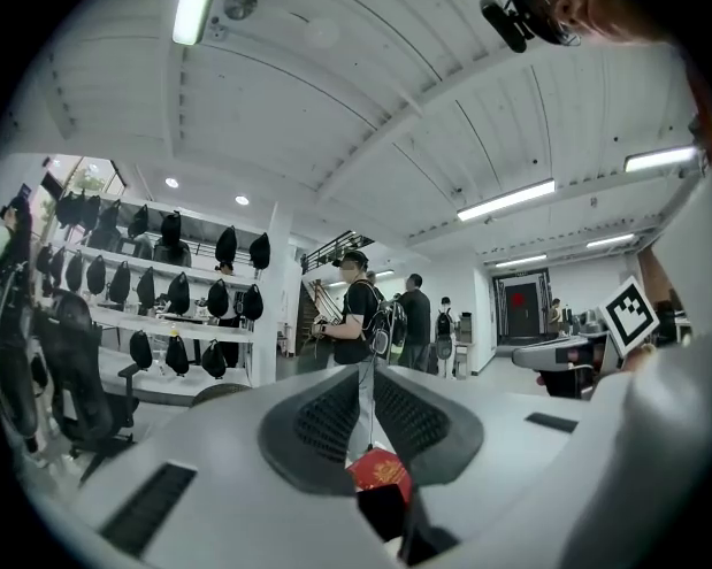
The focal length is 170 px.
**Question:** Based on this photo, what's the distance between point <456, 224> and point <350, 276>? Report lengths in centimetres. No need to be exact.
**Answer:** I get 237 centimetres.

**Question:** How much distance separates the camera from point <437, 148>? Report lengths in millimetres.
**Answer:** Somewhere near 1396 millimetres.

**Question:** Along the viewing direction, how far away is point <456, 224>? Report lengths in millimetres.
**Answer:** Estimated at 2595 millimetres.

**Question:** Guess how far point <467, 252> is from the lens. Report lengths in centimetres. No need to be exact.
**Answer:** Looks like 352 centimetres.

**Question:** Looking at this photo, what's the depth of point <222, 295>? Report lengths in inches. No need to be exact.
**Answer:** The depth is 40 inches.

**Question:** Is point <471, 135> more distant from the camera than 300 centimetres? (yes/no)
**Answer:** No.

